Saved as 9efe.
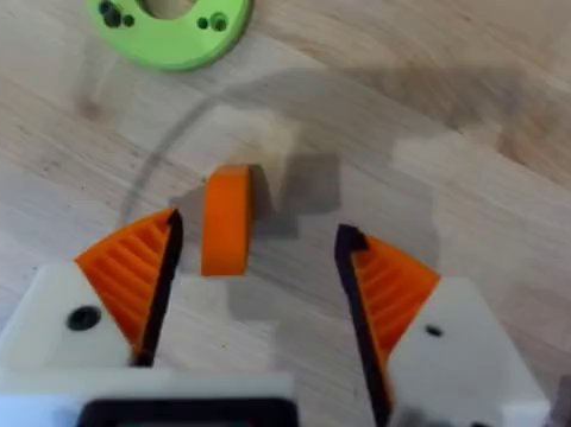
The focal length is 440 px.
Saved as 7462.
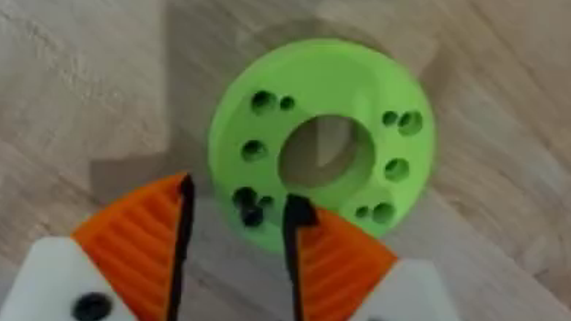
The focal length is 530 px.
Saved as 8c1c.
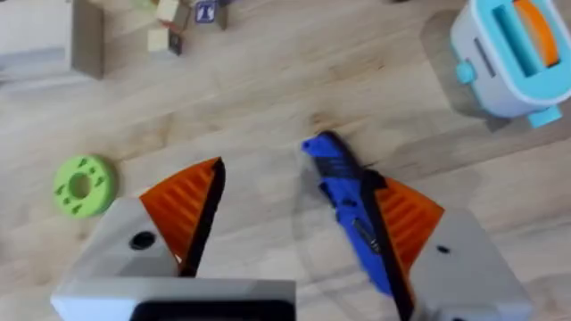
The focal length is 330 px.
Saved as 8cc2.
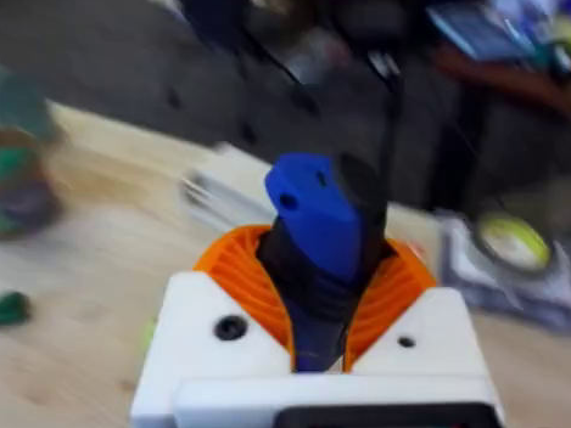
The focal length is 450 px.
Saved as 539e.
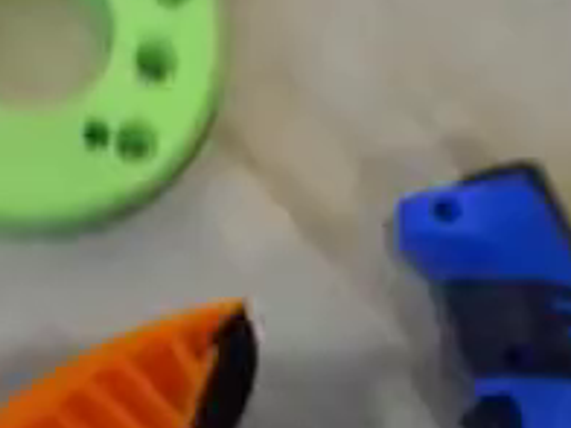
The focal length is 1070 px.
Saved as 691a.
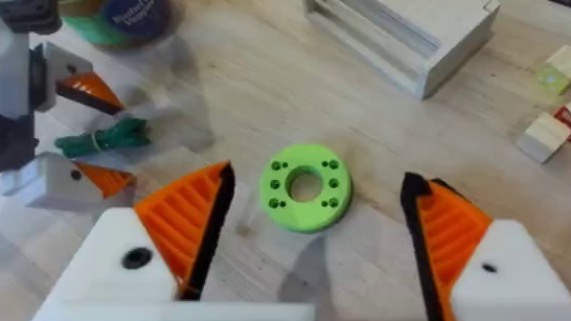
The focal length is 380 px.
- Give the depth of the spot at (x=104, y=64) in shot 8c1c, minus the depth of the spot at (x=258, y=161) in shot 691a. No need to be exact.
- 79 mm.
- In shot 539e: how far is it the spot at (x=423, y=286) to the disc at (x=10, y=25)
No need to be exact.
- 121 mm.
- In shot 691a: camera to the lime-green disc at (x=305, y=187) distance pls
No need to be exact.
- 383 mm.
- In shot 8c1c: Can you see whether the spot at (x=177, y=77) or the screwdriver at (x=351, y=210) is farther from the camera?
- The spot at (x=177, y=77).
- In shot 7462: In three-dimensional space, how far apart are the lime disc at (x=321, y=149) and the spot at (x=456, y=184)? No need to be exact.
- 66 mm.
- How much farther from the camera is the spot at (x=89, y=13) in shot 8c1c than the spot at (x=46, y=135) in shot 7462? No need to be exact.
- 270 mm.
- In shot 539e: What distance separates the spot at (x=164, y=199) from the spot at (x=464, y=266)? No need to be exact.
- 77 mm.
